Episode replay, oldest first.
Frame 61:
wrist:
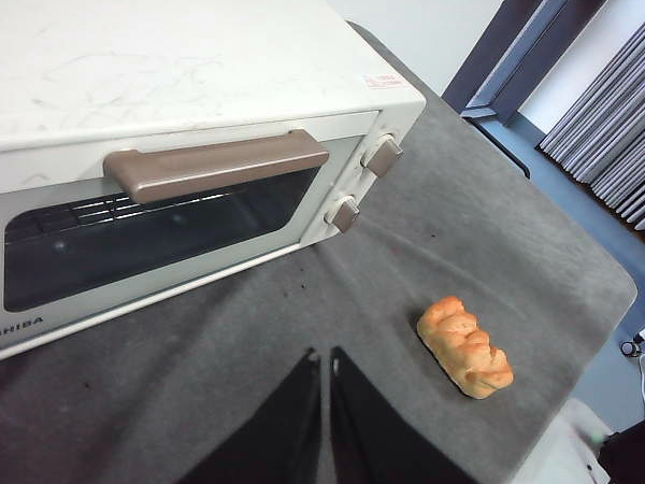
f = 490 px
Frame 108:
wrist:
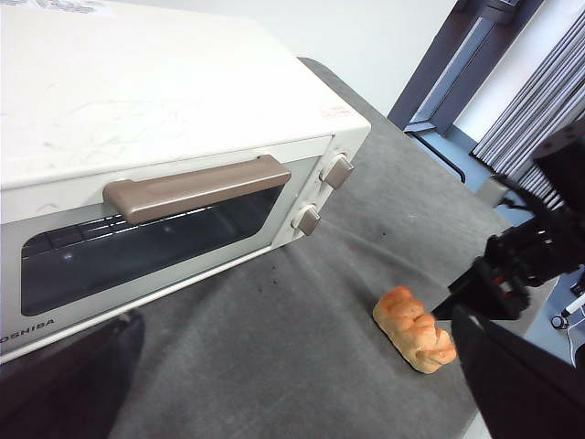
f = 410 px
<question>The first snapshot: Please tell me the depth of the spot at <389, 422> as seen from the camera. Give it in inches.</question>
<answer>Approximately 3.3 in.</answer>
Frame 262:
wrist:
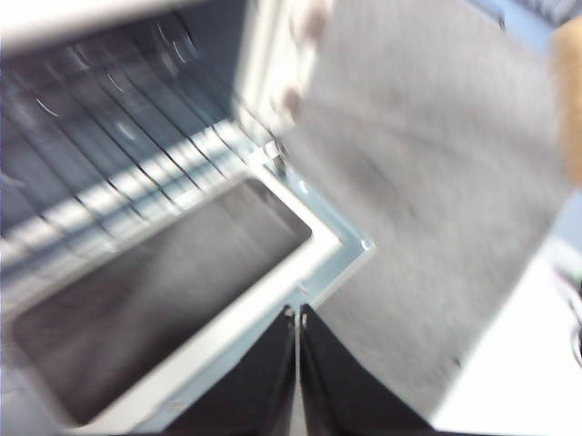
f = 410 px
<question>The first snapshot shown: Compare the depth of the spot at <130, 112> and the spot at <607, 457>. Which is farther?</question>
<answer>The spot at <607, 457>.</answer>
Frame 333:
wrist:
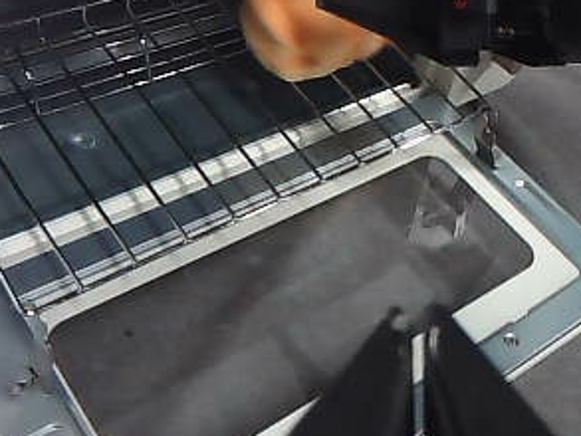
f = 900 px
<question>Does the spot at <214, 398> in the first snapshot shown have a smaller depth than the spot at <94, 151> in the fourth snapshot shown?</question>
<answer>Yes.</answer>
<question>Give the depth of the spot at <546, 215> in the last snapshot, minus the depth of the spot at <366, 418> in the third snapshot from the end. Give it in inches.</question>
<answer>2.8 in.</answer>
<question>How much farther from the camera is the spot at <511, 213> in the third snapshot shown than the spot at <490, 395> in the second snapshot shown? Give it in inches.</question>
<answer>15.7 in.</answer>
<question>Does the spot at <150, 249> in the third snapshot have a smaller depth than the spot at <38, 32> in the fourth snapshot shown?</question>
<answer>Yes.</answer>
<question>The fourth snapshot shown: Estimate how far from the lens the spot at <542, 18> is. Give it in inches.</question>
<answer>Approximately 14.1 in.</answer>
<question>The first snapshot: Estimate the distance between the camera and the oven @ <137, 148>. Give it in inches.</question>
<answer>Approximately 9.5 in.</answer>
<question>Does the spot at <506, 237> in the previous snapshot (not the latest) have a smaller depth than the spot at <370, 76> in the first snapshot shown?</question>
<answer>No.</answer>
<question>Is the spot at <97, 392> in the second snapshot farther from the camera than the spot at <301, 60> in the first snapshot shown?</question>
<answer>No.</answer>
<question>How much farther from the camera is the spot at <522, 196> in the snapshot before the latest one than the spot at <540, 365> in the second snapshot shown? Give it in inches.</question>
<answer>17.1 in.</answer>
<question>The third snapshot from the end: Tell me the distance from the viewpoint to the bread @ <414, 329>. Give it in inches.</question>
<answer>Approximately 18.8 in.</answer>
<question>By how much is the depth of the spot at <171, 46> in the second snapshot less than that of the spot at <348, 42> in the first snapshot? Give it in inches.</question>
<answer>2.3 in.</answer>
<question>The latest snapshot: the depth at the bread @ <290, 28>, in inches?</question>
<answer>Approximately 17.0 in.</answer>
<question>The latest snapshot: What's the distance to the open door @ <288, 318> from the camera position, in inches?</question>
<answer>Approximately 18.1 in.</answer>
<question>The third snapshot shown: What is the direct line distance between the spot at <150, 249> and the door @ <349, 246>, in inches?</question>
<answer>Approximately 6.7 in.</answer>
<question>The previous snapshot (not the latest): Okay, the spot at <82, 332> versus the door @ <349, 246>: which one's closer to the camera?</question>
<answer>The spot at <82, 332>.</answer>
